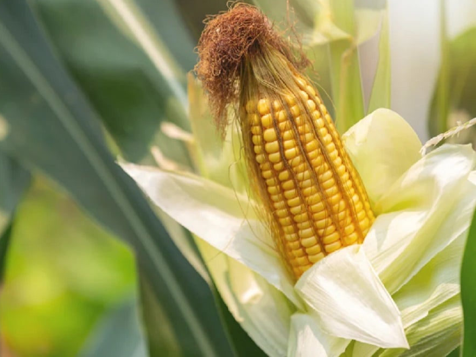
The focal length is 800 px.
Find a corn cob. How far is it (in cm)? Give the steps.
Pixel: (284, 138)
Endpoints: (226, 14), (334, 250)
Size in the image = √((334 − 226)² + (250 − 14)²) = 260 px
Actual size ≈ 15.1 cm
Depth = focal length × actual size ÷ size in the image = 800 × 15.1 ÷ 260 = 46.5 cm
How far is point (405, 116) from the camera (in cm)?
46.3
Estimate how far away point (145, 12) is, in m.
0.653
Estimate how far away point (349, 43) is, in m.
0.469
